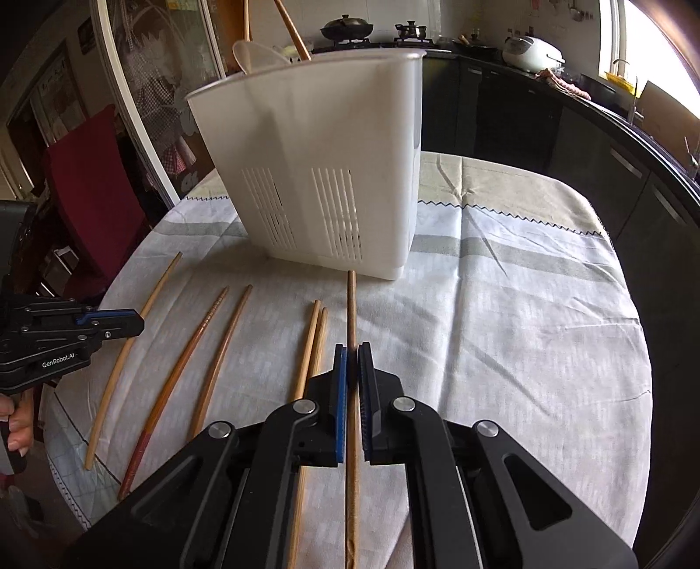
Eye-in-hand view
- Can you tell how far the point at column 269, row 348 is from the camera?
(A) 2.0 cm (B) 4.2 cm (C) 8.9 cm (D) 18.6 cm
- (D)
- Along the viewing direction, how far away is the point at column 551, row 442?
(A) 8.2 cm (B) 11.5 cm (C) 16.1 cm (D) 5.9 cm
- (B)
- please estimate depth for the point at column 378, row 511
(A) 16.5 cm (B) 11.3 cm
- (B)
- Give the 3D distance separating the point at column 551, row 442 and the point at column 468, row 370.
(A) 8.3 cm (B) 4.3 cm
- (A)
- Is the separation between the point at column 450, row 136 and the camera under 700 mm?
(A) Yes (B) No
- (B)
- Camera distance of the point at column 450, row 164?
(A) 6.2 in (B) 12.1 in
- (B)
